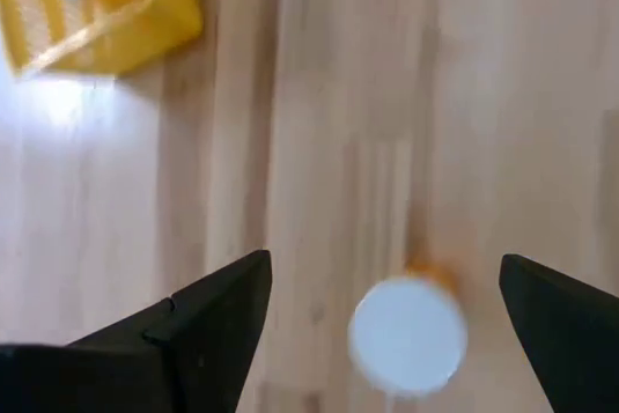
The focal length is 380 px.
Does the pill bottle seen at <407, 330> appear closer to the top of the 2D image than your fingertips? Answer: no
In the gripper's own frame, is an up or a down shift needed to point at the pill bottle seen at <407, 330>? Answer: down
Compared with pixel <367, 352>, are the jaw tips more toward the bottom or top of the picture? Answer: top
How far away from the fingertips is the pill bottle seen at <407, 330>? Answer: ~0.047 m
